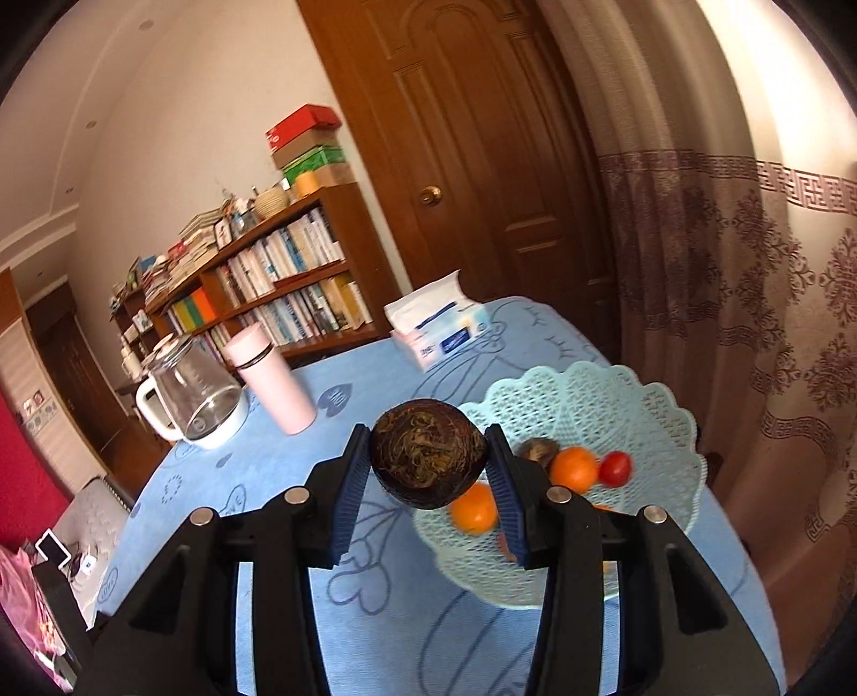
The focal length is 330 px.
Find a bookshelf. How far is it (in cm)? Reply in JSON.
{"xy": [343, 206], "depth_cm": 101.4}
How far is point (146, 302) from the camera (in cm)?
150.6
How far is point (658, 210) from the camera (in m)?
0.545
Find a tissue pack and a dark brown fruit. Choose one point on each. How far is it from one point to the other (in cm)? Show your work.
Tissue pack: pixel (435, 320), depth: about 47.1 cm
Dark brown fruit: pixel (427, 453), depth: about 10.2 cm
Gap across the image: about 7.8 cm
Depth gap = 47.1 - 10.2 = 36.9 cm
Distance = sqrt(gap across the image^2 + depth gap^2) = sqrt(7.8^2 + 36.9^2) = 37.7 cm
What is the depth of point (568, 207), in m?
0.971
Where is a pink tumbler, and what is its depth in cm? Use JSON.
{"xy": [251, 351], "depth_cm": 38.6}
